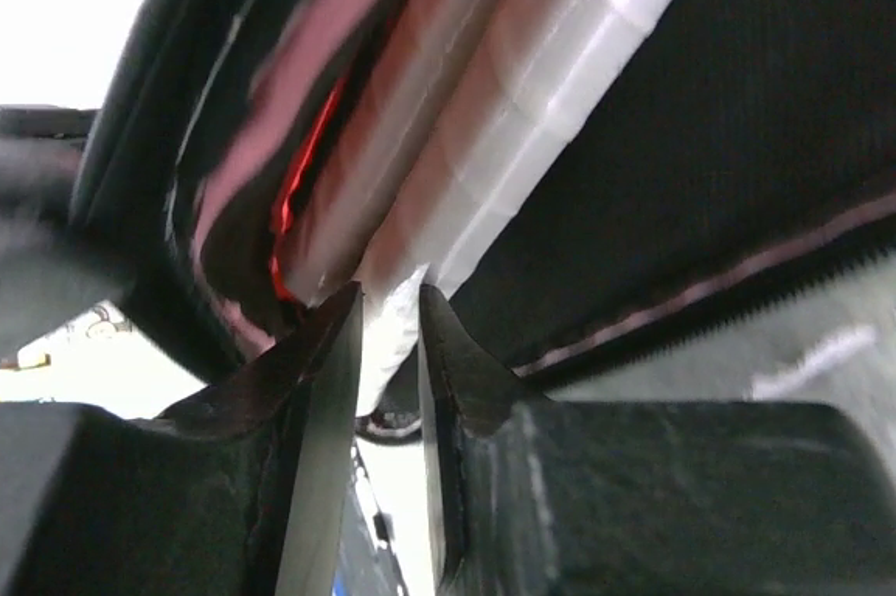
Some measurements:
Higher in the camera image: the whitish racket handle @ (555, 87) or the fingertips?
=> The whitish racket handle @ (555, 87).
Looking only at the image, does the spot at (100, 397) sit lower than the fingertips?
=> Yes.
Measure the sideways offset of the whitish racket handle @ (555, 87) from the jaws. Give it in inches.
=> Right 1.2 in.
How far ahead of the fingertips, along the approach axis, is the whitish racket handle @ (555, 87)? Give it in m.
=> Approximately 0.010 m.
